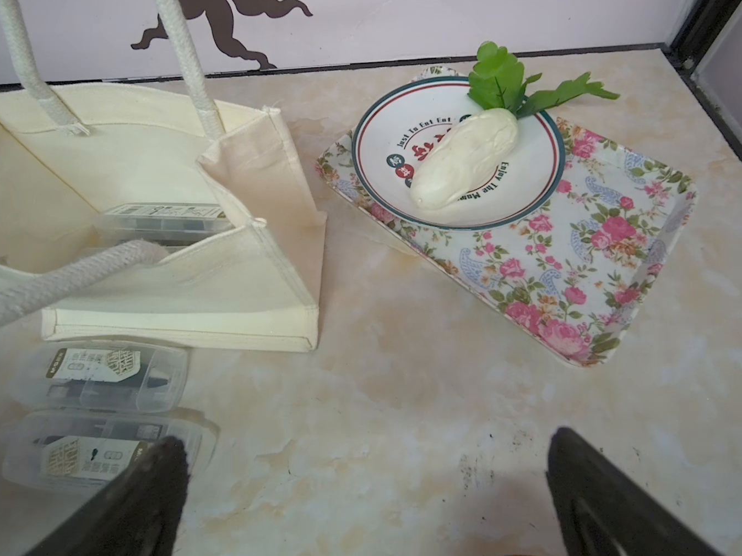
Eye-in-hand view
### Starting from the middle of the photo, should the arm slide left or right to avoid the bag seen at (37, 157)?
Right.

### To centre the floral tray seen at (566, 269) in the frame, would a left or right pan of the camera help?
Right.

